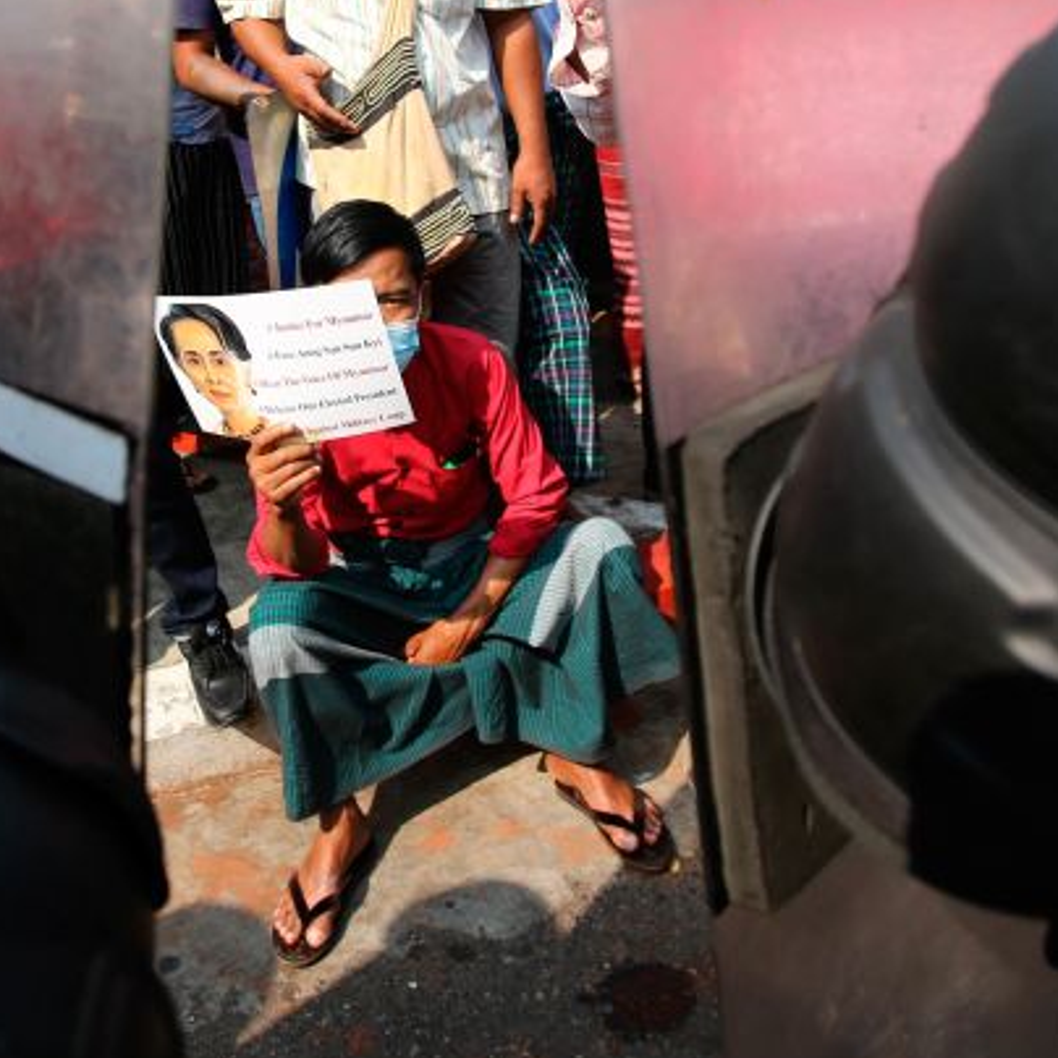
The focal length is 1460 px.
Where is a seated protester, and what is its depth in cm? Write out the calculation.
Pixel: (433, 590)
Edge pixels: (339, 936), (391, 208)
Span in the image = sqrt((391 - 339)^2 + (936 - 208)^2) = 730 px
Physical span ≈ 91.6 cm
Depth = focal length * physical span / span in the image = 1460 * 91.6 / 730 = 183.2 cm
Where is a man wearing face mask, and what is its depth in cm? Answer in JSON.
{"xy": [208, 210], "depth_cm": 278.2}
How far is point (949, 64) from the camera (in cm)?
97.5
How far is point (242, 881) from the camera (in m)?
1.793
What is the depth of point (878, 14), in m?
0.968
